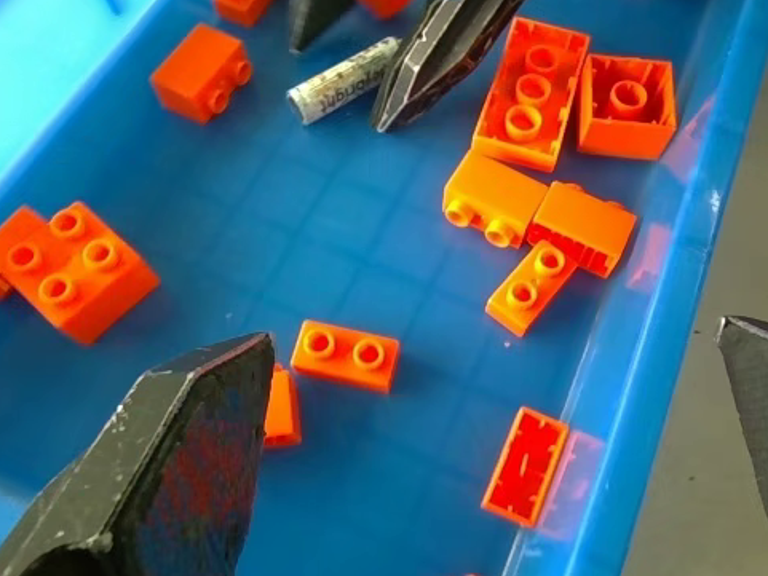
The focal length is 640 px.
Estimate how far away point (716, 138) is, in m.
0.171
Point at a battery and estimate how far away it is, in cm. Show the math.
Location: (344, 78)
Opposite edges: (296, 109), (394, 55)
Span in pixels = sqrt((394 - 296)**2 + (109 - 55)**2) = 112 px
True span ~ 4.2 cm
Distance from the camera = focal length * true span / span in pixels = 640 * 4.2 / 112 = 24.0 cm
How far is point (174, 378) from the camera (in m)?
0.074
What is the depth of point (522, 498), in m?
0.173
